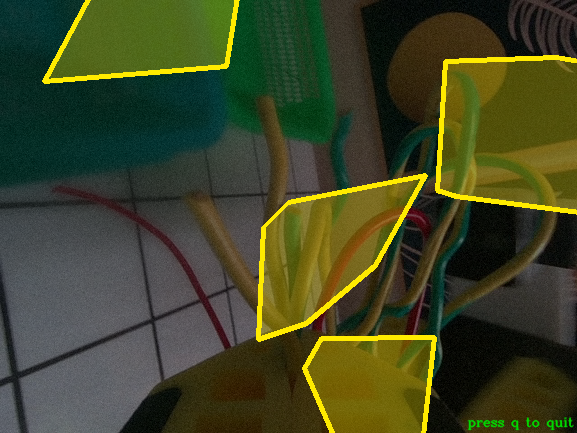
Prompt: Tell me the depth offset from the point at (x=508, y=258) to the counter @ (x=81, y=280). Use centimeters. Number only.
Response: 9.3

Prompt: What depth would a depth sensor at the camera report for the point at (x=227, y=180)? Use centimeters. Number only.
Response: 40.6

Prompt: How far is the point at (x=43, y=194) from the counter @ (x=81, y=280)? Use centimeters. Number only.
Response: 6.2

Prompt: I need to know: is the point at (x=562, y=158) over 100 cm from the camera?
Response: no

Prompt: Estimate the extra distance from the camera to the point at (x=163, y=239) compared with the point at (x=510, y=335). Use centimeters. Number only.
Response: 15.4

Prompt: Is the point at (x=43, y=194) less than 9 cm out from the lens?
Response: no

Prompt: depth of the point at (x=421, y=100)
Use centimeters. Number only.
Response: 60.6

